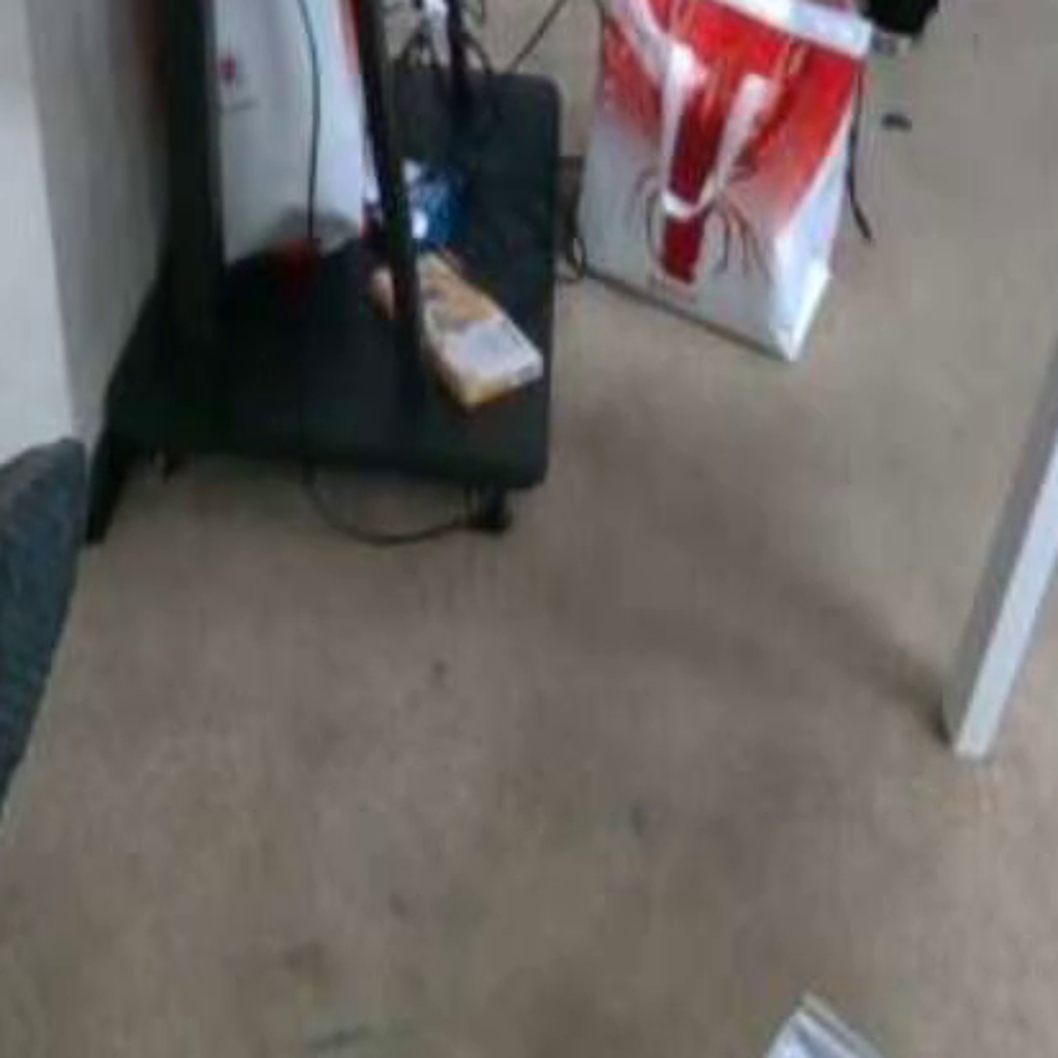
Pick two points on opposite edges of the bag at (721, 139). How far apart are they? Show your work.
Actual size: about 28.0 cm
Edge pixels: (595, 117), (847, 162)
Apparent size = sqrt((847 - 595)^2 + (162 - 117)^2) = 256 px
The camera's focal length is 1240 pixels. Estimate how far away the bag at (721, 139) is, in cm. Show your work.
Depth = focal length * actual size / apparent size = 1240 * 28.0 / 256 = 135.6 cm
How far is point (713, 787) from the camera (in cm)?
100.6
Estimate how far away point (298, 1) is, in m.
1.136
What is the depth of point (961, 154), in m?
1.809
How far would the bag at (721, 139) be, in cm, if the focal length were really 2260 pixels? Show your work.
Depth = focal length * actual size / apparent size = 2260 * 28.0 / 256 = 247.2 cm
